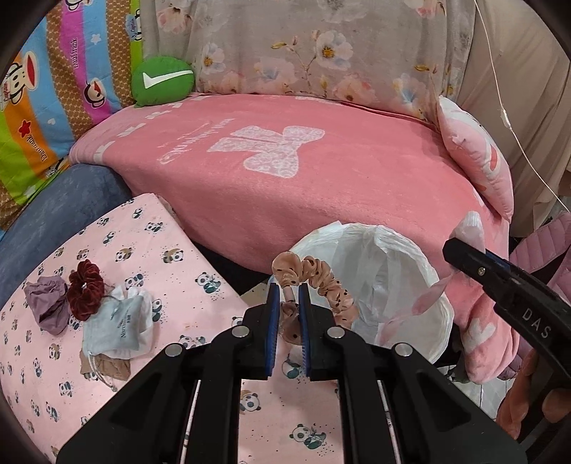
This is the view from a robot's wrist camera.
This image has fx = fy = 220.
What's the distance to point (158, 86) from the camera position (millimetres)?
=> 752
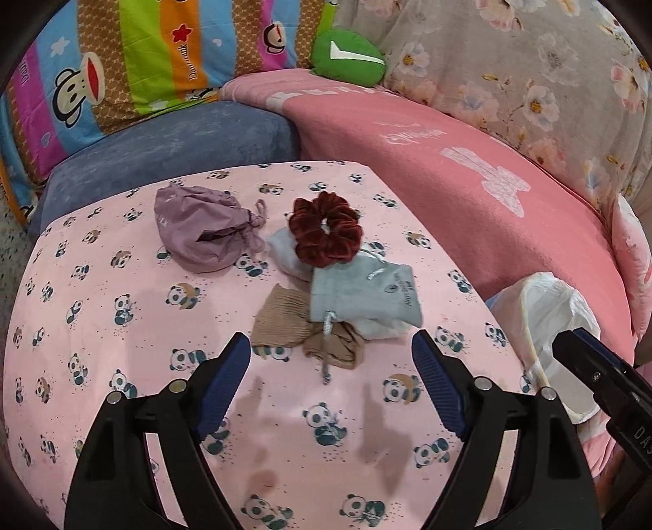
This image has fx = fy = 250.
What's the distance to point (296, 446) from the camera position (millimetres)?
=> 148
